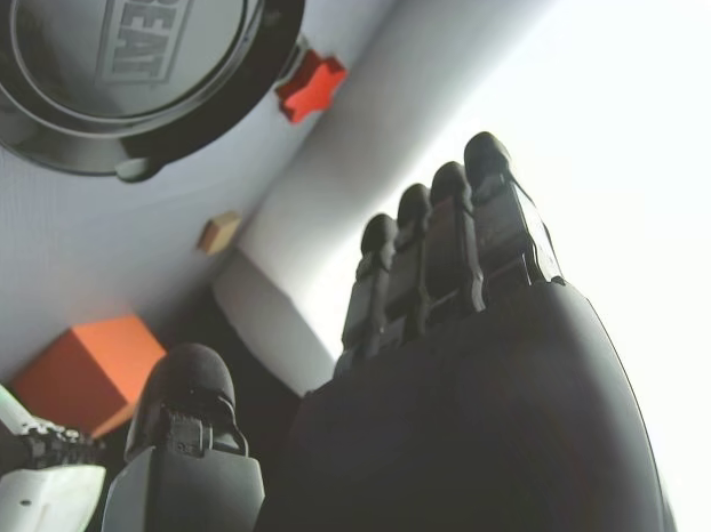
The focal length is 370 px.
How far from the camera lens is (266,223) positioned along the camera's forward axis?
48.2 centimetres

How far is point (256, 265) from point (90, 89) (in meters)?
0.348

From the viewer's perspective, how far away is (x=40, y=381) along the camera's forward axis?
0.402m

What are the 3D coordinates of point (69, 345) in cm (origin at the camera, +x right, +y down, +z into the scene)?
(-29.0, 8.1, 39.2)

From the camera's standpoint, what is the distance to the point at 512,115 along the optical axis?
321mm

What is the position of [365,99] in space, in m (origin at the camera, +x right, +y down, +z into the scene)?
(0.009, -0.154, 0.357)

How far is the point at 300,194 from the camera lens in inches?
17.43

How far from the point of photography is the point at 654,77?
0.275 metres

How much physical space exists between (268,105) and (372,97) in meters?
0.102

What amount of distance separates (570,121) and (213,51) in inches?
10.75

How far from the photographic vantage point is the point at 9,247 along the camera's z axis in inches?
9.55

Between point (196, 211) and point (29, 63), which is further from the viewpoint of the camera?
point (196, 211)

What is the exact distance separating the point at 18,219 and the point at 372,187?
0.923ft

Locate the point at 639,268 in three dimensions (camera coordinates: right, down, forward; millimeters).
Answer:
(275, 2, 348)

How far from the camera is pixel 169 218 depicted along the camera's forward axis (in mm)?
350

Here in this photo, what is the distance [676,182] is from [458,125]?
0.189 m

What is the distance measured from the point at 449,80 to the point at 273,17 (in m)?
0.166

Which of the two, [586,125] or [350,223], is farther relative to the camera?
[350,223]

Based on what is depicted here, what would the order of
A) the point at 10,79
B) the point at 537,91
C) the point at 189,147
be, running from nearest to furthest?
the point at 10,79 < the point at 189,147 < the point at 537,91

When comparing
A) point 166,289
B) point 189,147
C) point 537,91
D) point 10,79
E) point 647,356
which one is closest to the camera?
point 10,79

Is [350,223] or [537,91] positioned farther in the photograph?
[350,223]

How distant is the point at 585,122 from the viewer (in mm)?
306

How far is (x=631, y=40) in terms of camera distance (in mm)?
268
